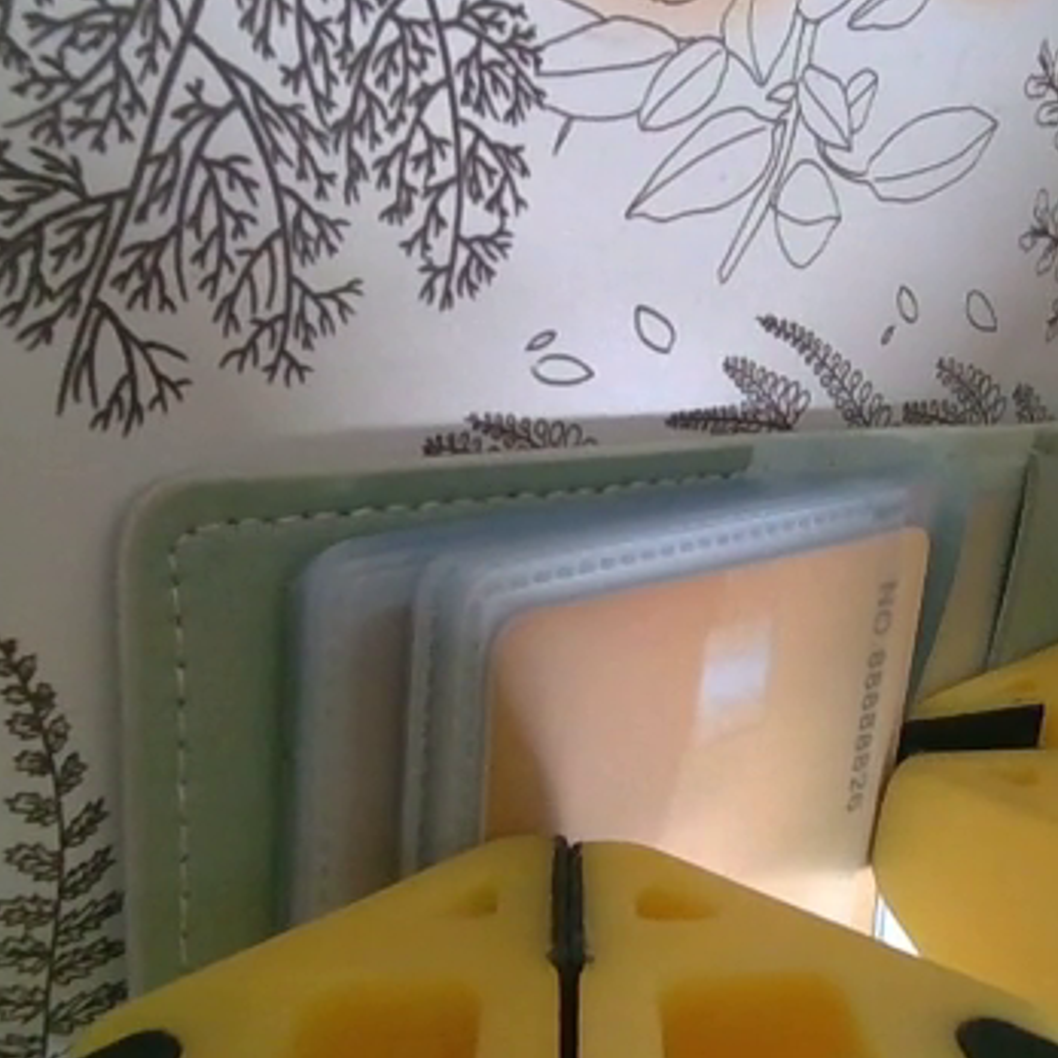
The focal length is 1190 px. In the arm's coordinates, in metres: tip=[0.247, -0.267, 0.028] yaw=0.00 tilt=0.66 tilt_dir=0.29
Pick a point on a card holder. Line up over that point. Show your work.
Card holder: pixel (199, 705)
Where the gripper would land: (463, 814)
Offset right in the picture ≈ -0.022 m
Offset up in the picture ≈ 0.018 m
Picture right, in the arm's axes = (cos(yaw), sin(yaw)) = (cos(0.00), sin(0.00)) = (1.000, 0.000)
Picture up, in the arm's axes = (-sin(yaw), cos(yaw)) = (0.000, 1.000)
Move = offset right × picture right + offset up × picture up = -0.022 × (1.000, 0.000) + 0.018 × (0.000, 1.000) = (-0.022, 0.018) m
New position = tip + move = (0.247, -0.267) + (-0.022, 0.018) = (0.225, -0.249) m
Distance to move = √((-0.022)² + 0.018²) = 0.028 m
Already lined up (within 0.02 m)? 0.028 ≥ 0.02, so no
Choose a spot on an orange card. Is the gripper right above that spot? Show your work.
Orange card: pixel (702, 705)
Where the gripper would land: (463, 814)
Offset right in the picture ≈ 0.017 m
Offset up in the picture ≈ 0.010 m
Picture right, in the arm's axes = (cos(yaw), sin(yaw)) = (cos(0.00), sin(0.00)) = (1.000, 0.000)
Picture up, in the arm's axes = (-sin(yaw), cos(yaw)) = (0.000, 1.000)
Move = offset right × picture right + offset up × picture up = 0.017 × (1.000, 0.000) + 0.010 × (0.000, 1.000) = (0.017, 0.010) m
New position = tip + move = (0.247, -0.267) + (0.017, 0.010) = (0.264, -0.257) m
Distance to move = √(0.017² + 0.010²) = 0.01972 m
Lined up (within 0.02 m)? 0.01972 < 0.02, so yes
